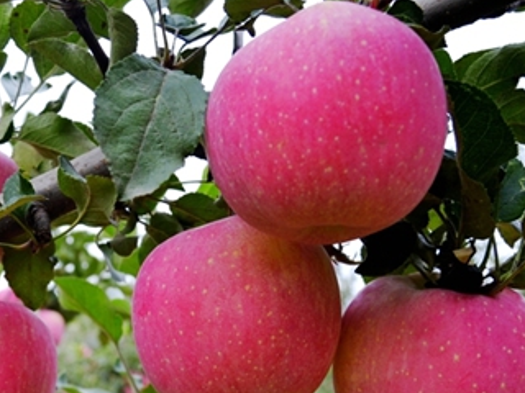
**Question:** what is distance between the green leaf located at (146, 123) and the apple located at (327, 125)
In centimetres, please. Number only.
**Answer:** 5.9

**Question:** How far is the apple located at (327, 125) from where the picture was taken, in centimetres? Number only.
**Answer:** 35.1

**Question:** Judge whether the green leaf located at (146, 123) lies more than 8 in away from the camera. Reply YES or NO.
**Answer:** YES

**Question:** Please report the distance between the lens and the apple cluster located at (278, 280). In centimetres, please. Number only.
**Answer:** 41.4

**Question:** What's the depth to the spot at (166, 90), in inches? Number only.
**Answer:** 14.8

